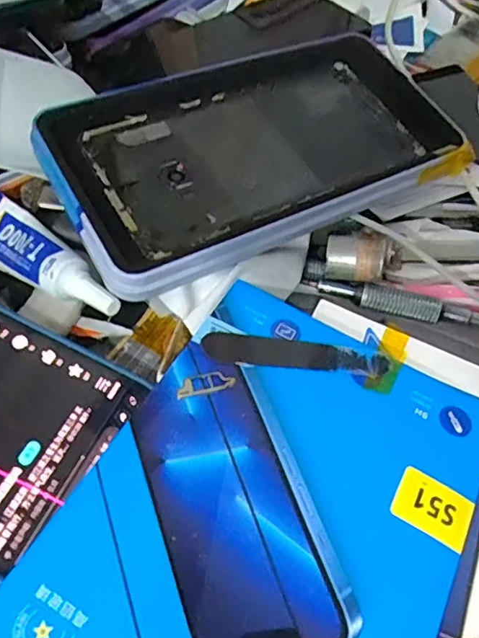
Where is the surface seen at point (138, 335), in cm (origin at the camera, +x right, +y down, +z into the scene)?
(-4.4, 0.7, 23.6)

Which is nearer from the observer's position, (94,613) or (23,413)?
(94,613)

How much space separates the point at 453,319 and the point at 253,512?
0.408 ft

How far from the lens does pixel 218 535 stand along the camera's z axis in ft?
0.55

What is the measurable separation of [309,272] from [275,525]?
12.3 cm

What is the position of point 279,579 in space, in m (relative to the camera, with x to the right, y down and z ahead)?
(0.012, 0.078, 0.162)

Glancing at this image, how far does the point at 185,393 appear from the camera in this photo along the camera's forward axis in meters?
0.19

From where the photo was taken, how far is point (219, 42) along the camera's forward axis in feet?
1.91

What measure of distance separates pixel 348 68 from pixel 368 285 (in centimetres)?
13.1

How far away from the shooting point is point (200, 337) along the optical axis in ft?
0.68

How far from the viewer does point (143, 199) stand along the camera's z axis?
0.23 m

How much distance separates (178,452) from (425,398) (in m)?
0.09

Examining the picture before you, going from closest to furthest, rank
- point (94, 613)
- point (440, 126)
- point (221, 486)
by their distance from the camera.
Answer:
point (94, 613) < point (221, 486) < point (440, 126)

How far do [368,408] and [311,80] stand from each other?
7.04 inches

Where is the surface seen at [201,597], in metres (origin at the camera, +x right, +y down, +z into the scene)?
(-0.011, 0.081, 0.156)

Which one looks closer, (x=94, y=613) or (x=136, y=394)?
(x=94, y=613)

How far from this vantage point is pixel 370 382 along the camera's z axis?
0.20m

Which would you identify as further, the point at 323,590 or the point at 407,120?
the point at 407,120

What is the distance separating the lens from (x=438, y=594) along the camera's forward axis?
16.3 centimetres

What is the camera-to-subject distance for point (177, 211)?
8.95 inches

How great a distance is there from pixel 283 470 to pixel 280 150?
0.493ft

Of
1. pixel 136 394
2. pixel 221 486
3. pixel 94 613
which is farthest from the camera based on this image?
pixel 136 394

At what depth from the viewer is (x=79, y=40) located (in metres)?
0.34
